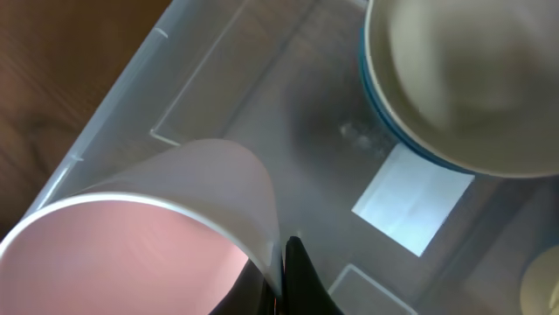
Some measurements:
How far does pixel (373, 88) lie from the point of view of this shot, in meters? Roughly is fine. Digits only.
0.18

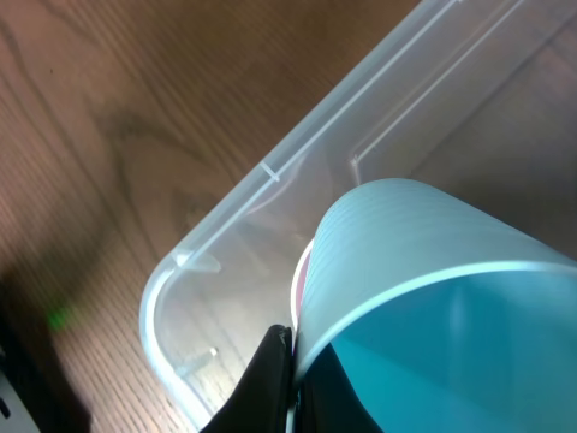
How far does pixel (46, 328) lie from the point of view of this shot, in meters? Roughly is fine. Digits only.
0.30

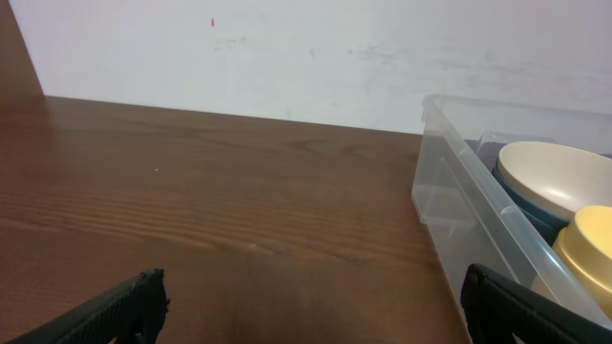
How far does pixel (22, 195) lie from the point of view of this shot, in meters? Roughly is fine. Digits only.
0.36

